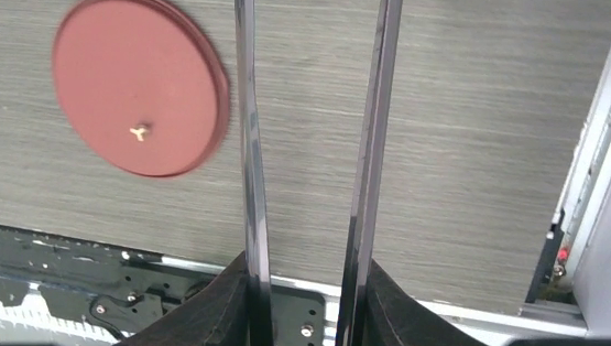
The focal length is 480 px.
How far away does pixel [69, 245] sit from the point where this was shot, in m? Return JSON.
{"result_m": 0.463}
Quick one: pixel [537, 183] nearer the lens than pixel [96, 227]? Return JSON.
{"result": true}
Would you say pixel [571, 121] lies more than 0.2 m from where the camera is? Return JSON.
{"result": true}
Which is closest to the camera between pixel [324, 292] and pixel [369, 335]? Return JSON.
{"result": "pixel [369, 335]"}
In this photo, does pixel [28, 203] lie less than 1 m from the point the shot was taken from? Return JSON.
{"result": true}
